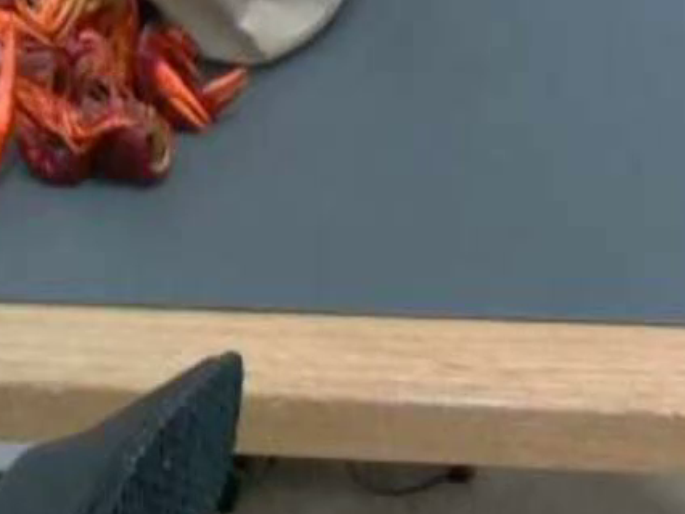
Determine whether the surface at [492, 426] is positioned farther from the camera than the surface at [65, 174]. Answer yes or no.

No

does the surface at [610, 293] sit closer to the lens than the surface at [306, 21] does
Answer yes or no.

Yes

If you stretched a string from the surface at [650, 325] straight to the surface at [610, 293], how long would it be?

The estimated distance from the surface at [610, 293] to the surface at [650, 325] is 0.8 inches.

